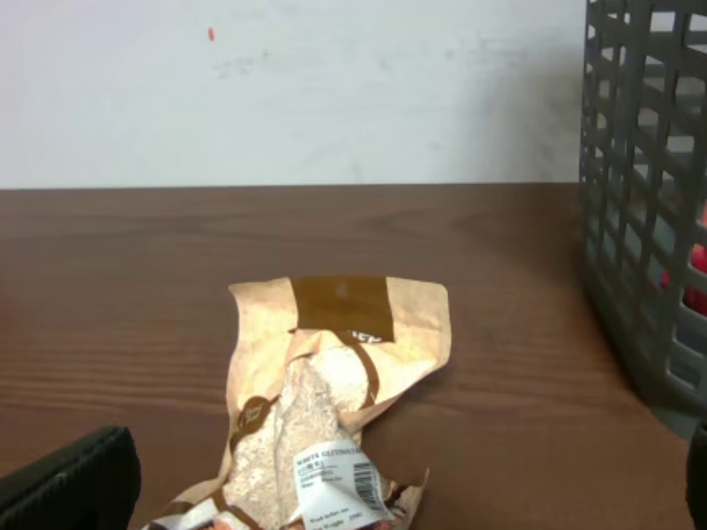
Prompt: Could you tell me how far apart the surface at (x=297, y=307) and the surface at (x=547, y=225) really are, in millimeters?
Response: It comes to 288 mm.

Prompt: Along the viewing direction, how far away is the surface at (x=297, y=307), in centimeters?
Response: 35.3 cm or so.

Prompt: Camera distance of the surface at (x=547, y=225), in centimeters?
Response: Estimated at 51.7 cm.

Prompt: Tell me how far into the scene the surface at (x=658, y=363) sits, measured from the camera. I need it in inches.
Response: The surface at (x=658, y=363) sits about 11.2 in away.

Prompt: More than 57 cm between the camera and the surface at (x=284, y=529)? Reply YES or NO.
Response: NO.

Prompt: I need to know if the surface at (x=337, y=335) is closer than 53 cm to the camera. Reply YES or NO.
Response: YES.

